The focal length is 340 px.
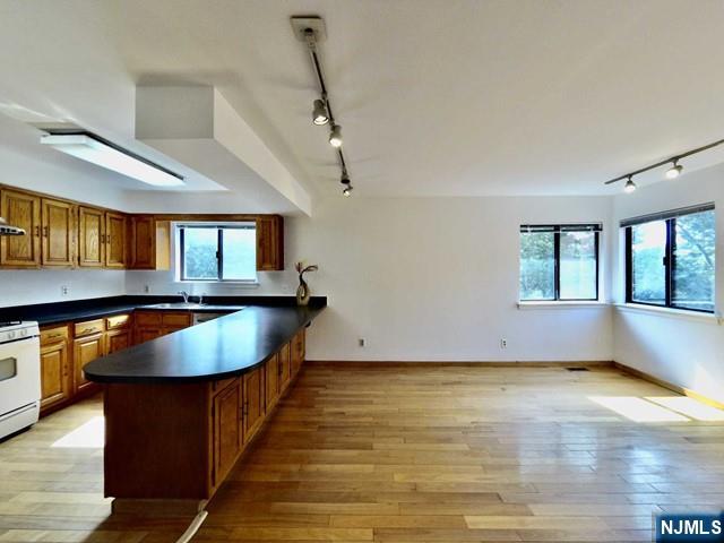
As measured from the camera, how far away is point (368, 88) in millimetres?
1965

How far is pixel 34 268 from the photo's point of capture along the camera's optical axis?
339cm

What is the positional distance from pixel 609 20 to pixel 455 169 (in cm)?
210

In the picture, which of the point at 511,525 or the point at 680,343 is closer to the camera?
the point at 511,525

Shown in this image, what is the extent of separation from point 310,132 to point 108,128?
1.45 m

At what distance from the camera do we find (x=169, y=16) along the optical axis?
1407 mm

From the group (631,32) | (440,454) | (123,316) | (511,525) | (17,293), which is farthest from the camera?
(123,316)

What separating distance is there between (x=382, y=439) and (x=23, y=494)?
2.34 metres

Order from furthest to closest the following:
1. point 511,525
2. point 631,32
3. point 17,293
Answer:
1. point 17,293
2. point 511,525
3. point 631,32

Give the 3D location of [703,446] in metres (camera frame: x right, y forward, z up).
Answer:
(2.63, 2.66, -1.35)

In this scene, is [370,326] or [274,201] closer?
[274,201]

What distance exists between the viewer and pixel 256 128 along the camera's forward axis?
2479mm

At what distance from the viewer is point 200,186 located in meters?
4.42

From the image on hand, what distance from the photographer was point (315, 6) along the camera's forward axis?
4.46 feet

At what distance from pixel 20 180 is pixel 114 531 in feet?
11.0

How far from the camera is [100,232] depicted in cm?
421

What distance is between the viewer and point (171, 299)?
4879mm

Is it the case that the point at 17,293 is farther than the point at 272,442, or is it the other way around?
the point at 17,293

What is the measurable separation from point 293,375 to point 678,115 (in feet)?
13.2

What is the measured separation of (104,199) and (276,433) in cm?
373

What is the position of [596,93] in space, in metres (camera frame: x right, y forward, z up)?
(1.39, 2.04, 1.05)

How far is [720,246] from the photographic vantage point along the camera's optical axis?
11.0 feet

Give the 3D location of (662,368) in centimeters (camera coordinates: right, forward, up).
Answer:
(351, 404, -113)
